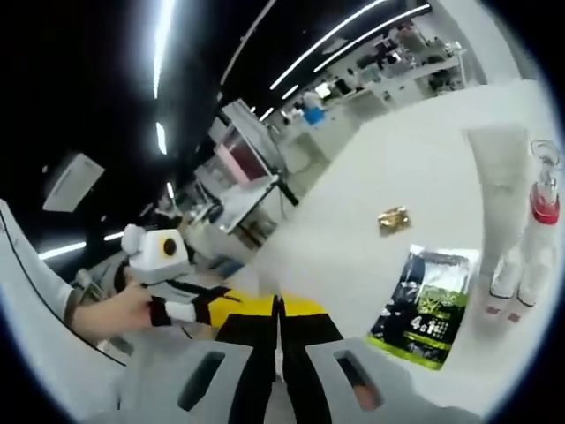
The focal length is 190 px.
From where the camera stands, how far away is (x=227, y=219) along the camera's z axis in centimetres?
68.0

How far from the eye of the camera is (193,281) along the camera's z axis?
0.212 m

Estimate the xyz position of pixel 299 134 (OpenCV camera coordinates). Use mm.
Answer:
(359, -1375, 3052)

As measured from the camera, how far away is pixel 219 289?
199 millimetres

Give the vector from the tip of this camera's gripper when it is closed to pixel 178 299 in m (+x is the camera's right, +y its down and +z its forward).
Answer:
(-0.115, 0.033, 0.031)

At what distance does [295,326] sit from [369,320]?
0.202m

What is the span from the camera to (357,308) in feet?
0.771

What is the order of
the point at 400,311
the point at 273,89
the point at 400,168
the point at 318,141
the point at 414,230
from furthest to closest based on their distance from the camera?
the point at 273,89
the point at 318,141
the point at 400,168
the point at 414,230
the point at 400,311

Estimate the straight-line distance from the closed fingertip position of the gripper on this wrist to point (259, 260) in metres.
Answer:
0.448

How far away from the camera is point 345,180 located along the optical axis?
58.6 cm

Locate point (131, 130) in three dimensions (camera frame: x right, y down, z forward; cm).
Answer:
(-238.5, -134.5, 209.0)

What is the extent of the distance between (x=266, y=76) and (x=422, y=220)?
5.079m

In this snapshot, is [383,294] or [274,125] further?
[274,125]

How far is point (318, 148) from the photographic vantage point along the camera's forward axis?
300.7 centimetres

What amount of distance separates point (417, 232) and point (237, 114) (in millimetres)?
4591

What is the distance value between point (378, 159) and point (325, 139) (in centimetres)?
245.3

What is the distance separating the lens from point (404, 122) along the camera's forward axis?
23.66 inches

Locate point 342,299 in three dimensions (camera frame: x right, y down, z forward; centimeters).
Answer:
(10.2, 13.8, 26.5)

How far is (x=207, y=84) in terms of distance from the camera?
0.416 m

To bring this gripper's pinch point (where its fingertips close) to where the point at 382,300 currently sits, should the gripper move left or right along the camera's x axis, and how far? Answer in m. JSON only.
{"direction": "right", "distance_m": 0.135}

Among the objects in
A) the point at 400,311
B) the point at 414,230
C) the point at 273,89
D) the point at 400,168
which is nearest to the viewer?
the point at 400,311

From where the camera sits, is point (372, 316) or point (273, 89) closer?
point (372, 316)

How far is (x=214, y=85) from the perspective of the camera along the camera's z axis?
0.404 metres

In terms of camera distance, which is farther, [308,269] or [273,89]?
[273,89]

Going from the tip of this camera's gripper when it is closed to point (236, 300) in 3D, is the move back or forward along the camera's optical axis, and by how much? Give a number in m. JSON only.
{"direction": "forward", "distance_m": 0.047}

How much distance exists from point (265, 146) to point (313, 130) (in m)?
2.439

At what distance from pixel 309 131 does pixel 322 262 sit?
2878 mm
